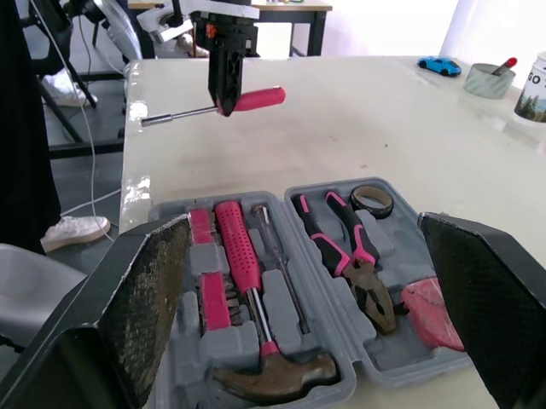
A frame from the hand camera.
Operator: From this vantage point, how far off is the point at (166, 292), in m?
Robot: 0.080 m
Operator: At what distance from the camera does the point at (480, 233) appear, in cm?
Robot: 7.5 cm
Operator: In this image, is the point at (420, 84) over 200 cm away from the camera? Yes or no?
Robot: no
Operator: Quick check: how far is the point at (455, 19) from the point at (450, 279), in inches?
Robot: 37.5 in
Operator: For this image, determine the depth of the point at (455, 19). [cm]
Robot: 80.9 cm
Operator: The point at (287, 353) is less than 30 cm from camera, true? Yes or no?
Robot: yes
